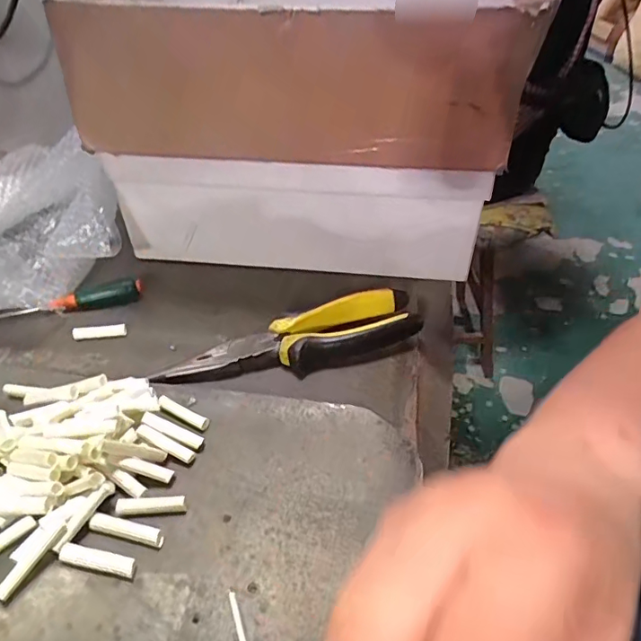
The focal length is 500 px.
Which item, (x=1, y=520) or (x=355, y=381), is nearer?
(x=1, y=520)

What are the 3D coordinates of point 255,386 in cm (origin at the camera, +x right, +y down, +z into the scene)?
(-4.3, 4.3, 33.1)

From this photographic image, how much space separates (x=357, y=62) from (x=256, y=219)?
151mm

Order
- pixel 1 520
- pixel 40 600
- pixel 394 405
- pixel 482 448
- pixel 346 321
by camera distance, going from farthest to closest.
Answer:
pixel 482 448
pixel 346 321
pixel 394 405
pixel 1 520
pixel 40 600

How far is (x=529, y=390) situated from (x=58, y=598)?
1355 millimetres

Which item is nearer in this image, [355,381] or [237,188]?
[355,381]

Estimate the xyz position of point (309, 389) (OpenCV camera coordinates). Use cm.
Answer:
(-0.7, 4.5, 32.9)

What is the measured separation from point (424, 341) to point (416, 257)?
7.7 centimetres

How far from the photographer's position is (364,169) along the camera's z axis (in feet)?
1.11

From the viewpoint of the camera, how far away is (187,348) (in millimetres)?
364

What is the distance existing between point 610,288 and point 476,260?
2.053ft

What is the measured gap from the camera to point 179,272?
1.446ft

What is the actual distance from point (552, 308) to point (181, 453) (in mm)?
1579

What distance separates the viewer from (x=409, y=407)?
31.8 centimetres

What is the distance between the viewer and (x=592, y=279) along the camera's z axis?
5.956ft

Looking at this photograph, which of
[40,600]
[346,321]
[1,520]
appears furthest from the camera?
[346,321]

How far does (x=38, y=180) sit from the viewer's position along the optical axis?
0.38 m

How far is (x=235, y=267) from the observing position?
44.0cm

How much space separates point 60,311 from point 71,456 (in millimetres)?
160

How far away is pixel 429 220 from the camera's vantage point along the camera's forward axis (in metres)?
0.39

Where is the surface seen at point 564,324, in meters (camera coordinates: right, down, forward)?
(0.781, 0.013, 1.613)

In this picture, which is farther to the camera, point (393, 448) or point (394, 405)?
point (394, 405)

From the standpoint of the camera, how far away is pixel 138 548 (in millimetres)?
250
